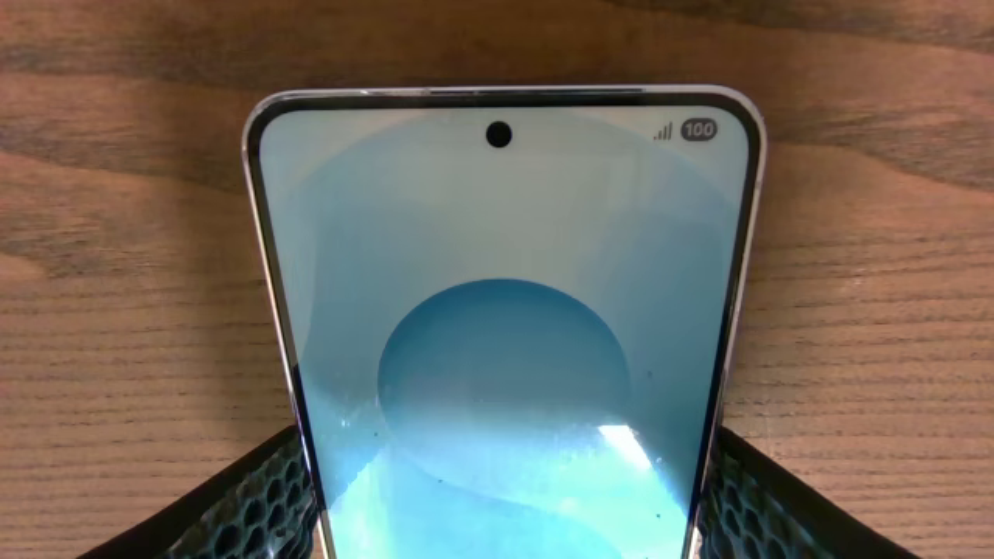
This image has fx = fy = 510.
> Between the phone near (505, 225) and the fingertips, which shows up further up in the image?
In the image, the phone near (505, 225) appears further up.
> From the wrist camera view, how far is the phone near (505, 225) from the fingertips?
About 1.9 in from the phone near (505, 225).
